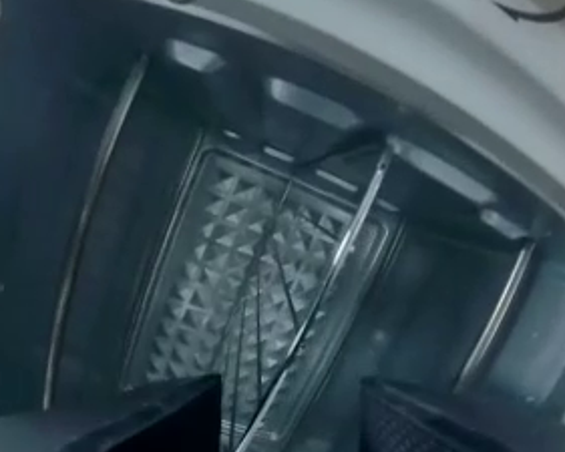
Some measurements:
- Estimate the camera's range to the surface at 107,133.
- 10.3 cm
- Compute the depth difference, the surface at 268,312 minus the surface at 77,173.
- 20.6 cm
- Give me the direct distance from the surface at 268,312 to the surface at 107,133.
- 24.3 cm
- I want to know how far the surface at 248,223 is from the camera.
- 29.7 cm
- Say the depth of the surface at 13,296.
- 8.6 cm
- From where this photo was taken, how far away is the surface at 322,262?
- 30.3 cm
